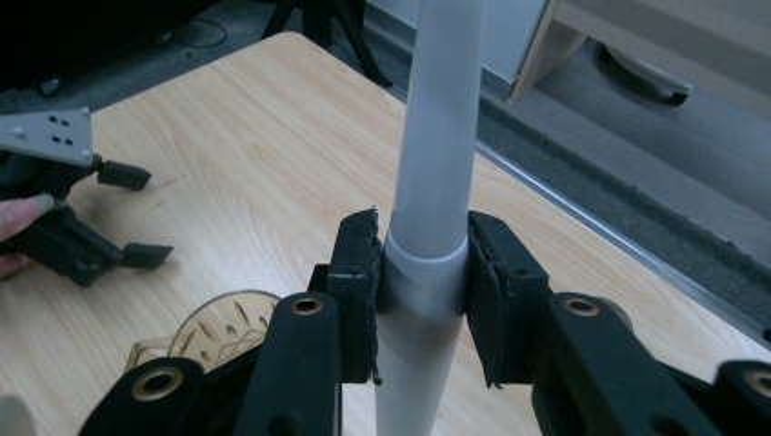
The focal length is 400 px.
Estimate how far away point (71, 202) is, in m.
0.381
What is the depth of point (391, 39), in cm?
164.5
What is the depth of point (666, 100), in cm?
154.5
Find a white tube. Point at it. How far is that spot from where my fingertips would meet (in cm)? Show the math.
Where the fingertips would meet: at (416, 240), depth ≈ 11.2 cm
White tube: at (437, 155), depth ≈ 7.7 cm
Ahead = object depth - fingertip depth = 7.7 - 11.2 = -3.5 cm
Right of the fingertips ≈ 0.1 cm
Down from the fingertips ≈ -1.9 cm
Distance = √(ahead² + right² + down²) = √((-3.5)² + 0.1² + (-1.9)²) = 4.0 cm
